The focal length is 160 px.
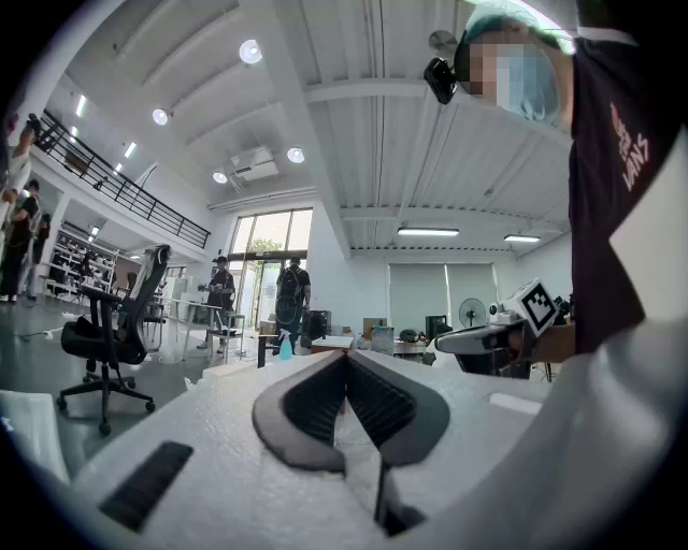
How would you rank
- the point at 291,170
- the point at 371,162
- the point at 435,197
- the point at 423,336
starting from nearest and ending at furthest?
1. the point at 371,162
2. the point at 435,197
3. the point at 423,336
4. the point at 291,170

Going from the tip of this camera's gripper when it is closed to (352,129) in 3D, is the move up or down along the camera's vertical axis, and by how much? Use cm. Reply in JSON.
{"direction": "up", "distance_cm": 164.1}

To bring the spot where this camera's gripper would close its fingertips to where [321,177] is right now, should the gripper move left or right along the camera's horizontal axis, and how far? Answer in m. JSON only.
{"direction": "left", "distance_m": 0.293}

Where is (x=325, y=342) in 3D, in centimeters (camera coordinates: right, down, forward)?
(-22.6, 82.6, 181.0)

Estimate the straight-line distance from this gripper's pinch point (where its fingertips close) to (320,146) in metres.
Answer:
1.96

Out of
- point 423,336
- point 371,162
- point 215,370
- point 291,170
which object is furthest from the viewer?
point 291,170

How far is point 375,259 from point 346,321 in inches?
78.61

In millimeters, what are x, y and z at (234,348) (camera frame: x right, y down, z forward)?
(-2014, 1417, 2503)

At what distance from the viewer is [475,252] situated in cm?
443.9

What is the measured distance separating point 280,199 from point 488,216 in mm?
6418

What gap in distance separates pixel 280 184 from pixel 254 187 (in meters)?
1.22

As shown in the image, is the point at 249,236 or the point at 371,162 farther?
the point at 249,236

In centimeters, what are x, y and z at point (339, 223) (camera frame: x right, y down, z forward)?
(-10.0, -90.7, 300.3)

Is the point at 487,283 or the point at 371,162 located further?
the point at 487,283

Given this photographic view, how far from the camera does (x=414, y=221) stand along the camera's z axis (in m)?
3.13

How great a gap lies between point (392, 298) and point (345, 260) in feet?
5.79

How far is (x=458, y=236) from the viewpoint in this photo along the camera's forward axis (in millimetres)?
3739

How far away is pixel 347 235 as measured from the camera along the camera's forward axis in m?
3.90

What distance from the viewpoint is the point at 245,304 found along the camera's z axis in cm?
514.7

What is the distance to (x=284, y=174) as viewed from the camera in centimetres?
538.0

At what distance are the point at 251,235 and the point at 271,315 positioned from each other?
3.46 metres

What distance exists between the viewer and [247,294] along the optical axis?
17.211 ft

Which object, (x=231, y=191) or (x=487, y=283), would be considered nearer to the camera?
(x=487, y=283)

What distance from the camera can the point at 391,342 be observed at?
3.59 meters

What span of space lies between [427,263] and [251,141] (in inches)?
271.73

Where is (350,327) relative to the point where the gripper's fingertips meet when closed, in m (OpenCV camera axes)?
(0.170, 1.467, 4.215)

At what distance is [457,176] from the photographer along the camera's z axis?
6.232 ft
